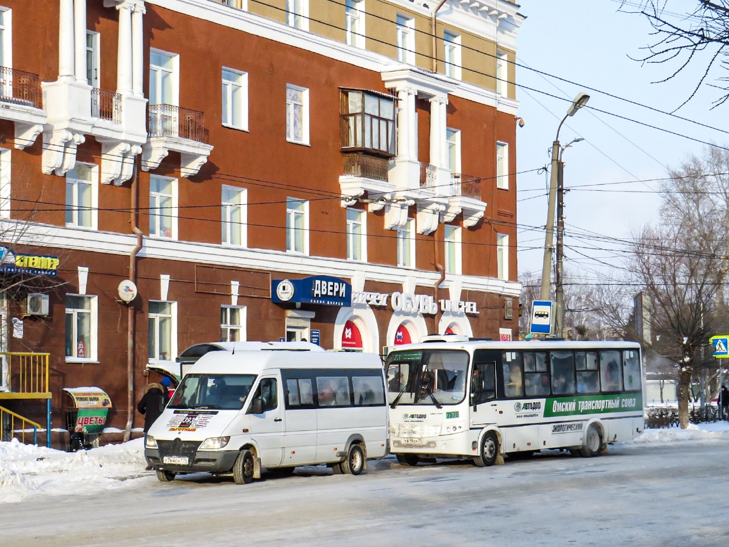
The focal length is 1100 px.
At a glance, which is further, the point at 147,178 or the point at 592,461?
the point at 147,178

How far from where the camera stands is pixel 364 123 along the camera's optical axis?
3531 cm

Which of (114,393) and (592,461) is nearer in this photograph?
(592,461)

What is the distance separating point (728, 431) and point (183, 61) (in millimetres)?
20987

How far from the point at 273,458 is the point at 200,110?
1384 centimetres

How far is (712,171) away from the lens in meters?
60.3

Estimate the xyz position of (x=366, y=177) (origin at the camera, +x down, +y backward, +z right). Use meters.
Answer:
(-3.08, -35.50, 0.05)

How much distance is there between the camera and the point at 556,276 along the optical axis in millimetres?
32594

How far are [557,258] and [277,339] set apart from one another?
857cm

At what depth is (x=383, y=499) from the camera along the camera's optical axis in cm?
1566

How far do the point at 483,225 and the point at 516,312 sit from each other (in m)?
4.32

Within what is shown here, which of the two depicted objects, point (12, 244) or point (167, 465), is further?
point (12, 244)

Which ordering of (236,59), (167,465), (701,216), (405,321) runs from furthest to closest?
(701,216) → (405,321) → (236,59) → (167,465)

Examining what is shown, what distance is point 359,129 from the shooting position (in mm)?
35281

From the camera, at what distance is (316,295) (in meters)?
32.9

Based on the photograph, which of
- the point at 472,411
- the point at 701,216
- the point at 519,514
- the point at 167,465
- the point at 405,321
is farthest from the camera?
the point at 701,216

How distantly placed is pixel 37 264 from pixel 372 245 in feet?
45.4

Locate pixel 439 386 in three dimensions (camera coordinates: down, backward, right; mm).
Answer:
(2303, -22562, 1533)

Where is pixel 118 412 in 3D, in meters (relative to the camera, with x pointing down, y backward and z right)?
(3.53, -27.95, -6.24)

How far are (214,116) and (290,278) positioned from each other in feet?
18.2

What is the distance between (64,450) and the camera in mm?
26000

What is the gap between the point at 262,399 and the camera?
1927cm

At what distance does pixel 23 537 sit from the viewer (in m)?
11.9
